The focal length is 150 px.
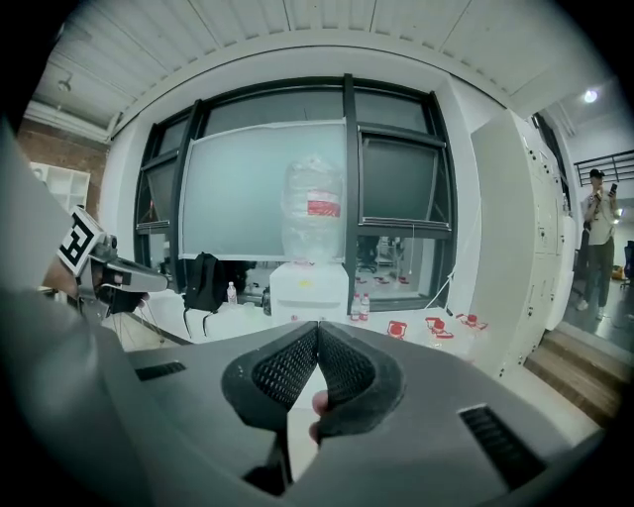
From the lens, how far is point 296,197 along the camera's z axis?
1.854ft

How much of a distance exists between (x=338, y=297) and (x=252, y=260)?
0.942 m

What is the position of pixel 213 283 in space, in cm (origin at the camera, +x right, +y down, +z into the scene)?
(-84.2, 29.5, 104.2)

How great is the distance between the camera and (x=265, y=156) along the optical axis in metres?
1.151

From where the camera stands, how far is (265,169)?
116.2 cm

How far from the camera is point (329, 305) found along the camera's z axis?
0.559 m

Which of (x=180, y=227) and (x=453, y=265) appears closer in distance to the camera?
(x=453, y=265)

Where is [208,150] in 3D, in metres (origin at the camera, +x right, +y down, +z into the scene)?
(-1.129, -0.999, 1.173)

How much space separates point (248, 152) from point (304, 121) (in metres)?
0.584

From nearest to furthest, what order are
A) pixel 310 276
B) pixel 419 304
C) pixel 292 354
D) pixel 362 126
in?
1. pixel 292 354
2. pixel 310 276
3. pixel 362 126
4. pixel 419 304

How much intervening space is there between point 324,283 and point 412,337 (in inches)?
30.56

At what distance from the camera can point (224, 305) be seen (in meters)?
1.119

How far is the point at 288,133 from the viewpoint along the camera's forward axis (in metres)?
1.126

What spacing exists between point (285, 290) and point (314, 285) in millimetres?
112

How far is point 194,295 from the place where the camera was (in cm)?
101.2

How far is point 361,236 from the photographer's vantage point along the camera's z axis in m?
1.130

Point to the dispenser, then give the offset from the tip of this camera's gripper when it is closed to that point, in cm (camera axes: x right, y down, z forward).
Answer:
[307,293], offset (-3.4, 12.2, 44.1)

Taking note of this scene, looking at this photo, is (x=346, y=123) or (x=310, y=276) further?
(x=346, y=123)
